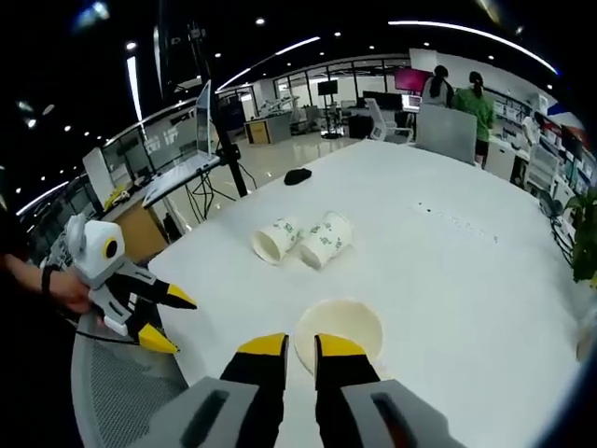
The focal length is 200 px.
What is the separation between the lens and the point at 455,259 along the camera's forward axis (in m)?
0.288

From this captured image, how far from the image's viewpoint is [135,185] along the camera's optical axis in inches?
57.47

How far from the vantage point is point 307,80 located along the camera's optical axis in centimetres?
399.8

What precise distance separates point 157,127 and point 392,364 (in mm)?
6400

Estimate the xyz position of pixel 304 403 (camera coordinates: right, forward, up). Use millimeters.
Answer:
(6, 174, -201)

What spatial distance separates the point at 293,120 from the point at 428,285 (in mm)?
5288

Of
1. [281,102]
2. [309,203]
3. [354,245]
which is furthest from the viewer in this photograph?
[281,102]

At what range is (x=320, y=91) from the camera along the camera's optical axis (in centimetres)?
318.0

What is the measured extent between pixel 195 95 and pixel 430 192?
632.1cm

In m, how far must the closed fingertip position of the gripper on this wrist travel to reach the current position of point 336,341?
0.035

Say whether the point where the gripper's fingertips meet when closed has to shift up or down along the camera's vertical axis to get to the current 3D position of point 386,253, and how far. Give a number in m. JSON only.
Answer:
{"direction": "up", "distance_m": 0.025}

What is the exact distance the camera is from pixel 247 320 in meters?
0.281

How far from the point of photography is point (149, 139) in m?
3.816

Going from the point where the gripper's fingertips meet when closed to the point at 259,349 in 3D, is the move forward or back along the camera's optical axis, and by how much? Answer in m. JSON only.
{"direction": "back", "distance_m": 0.059}

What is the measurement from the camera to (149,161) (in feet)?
13.381

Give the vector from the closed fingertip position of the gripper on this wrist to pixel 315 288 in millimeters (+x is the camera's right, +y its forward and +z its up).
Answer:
(14, 181, -28)

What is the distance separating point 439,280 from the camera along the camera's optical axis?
0.266 m

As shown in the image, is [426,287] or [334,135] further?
[334,135]

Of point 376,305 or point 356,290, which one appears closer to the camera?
point 376,305

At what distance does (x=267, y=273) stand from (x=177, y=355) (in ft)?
0.736

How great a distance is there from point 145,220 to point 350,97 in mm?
4861

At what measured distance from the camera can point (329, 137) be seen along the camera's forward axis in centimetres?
396.8

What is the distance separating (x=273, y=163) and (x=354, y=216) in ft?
9.696

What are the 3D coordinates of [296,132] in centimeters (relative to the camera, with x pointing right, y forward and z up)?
(-10.0, 463.7, 276.1)

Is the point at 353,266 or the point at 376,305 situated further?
the point at 353,266

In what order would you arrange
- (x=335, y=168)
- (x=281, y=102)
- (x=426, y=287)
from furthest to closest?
(x=281, y=102), (x=335, y=168), (x=426, y=287)

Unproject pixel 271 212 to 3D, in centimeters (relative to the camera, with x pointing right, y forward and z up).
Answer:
(-7.4, 51.0, 6.5)
